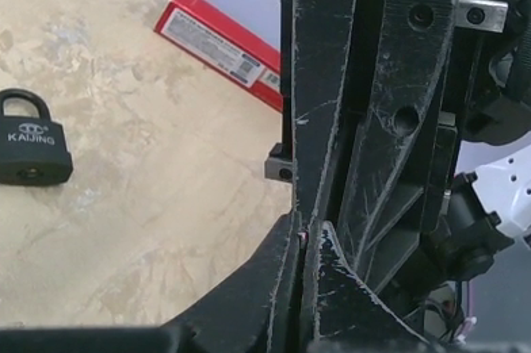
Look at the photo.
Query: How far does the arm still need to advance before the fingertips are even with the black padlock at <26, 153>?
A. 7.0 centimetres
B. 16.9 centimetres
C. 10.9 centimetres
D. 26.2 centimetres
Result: B
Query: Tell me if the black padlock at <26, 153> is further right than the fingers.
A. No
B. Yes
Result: A
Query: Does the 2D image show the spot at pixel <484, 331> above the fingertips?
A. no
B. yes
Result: A
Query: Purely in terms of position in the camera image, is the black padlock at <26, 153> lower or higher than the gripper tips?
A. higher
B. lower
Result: A
